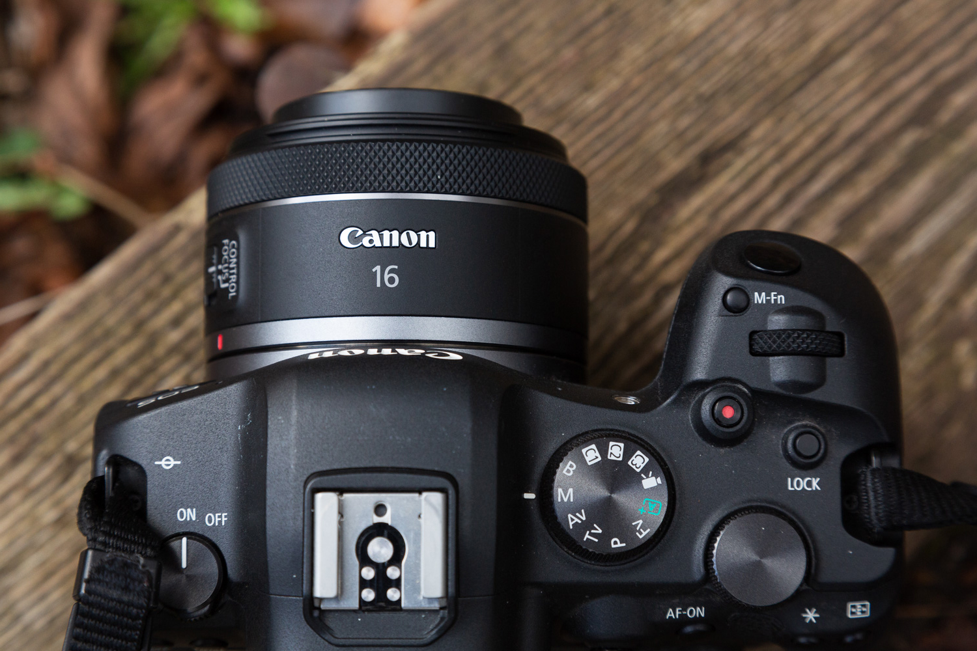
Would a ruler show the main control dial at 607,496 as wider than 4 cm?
no

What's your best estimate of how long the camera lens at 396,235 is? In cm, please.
~6.8 cm

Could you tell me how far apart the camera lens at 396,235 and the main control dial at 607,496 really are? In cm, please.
~5.8 cm

